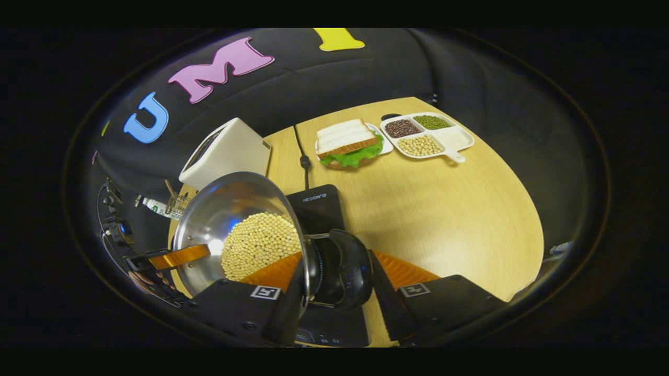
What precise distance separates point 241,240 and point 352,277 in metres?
0.190

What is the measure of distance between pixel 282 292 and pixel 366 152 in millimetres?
237

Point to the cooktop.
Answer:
(319, 206)

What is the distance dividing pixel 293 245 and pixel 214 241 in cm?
16.6

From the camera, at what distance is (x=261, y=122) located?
1.767ft

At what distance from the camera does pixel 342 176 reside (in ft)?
0.843

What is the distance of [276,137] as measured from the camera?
1.352 feet

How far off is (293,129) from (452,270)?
19.81 inches

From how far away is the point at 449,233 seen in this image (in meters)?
0.157

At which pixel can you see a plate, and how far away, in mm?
[387,148], 250 mm

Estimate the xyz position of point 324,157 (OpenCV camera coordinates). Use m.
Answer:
(-0.016, -0.079, 0.249)

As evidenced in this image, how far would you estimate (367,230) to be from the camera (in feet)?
0.653

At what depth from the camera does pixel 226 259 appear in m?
0.193

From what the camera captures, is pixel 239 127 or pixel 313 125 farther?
pixel 313 125

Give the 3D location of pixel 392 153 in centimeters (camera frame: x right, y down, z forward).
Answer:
(10.0, -9.3, 25.0)

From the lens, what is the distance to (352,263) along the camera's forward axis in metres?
0.098

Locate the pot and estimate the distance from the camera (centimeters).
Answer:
(230,203), 20.9 centimeters

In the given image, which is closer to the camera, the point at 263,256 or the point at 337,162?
the point at 263,256

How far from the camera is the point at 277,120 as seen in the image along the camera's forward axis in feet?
1.803

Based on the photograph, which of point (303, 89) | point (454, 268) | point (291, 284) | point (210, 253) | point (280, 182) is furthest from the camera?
point (303, 89)
